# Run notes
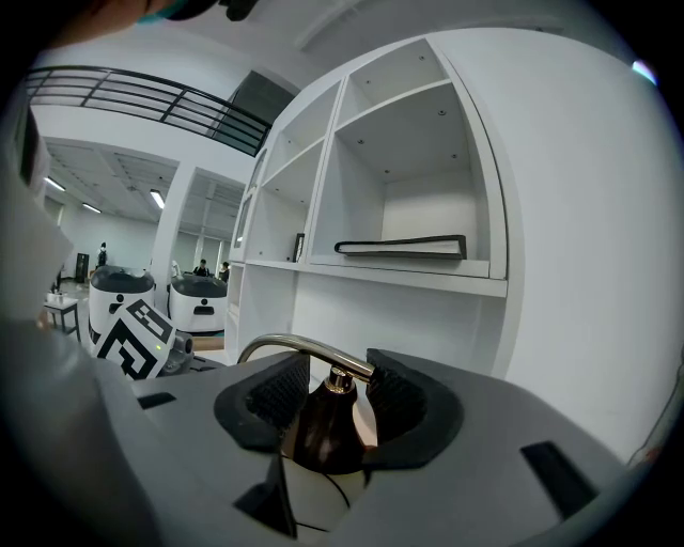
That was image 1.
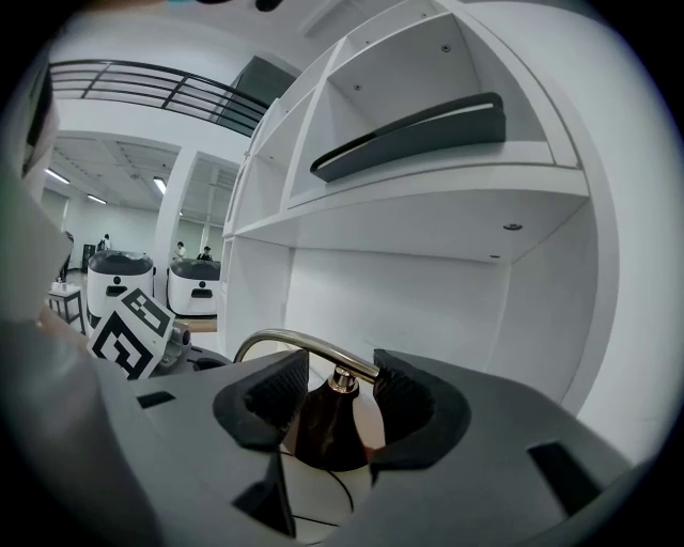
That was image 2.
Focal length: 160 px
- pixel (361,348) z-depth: 39.0cm
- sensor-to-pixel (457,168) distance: 7.1cm
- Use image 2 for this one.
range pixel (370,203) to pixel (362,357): 38.3cm
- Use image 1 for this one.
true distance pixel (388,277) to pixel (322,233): 16.8cm
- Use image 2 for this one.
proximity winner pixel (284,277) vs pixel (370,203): pixel (370,203)
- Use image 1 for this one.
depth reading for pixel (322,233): 30.1cm
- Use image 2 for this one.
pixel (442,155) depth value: 7.6cm
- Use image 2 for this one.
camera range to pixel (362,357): 38.4cm
